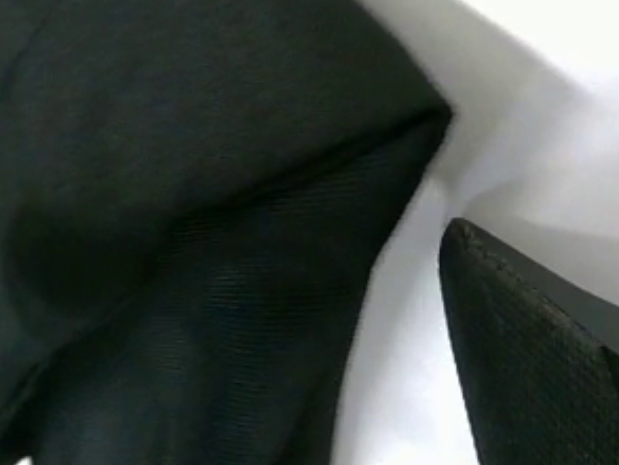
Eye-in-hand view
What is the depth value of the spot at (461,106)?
about 5.6 inches
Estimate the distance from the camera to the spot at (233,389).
about 6.5 inches
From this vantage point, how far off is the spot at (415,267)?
about 6.3 inches
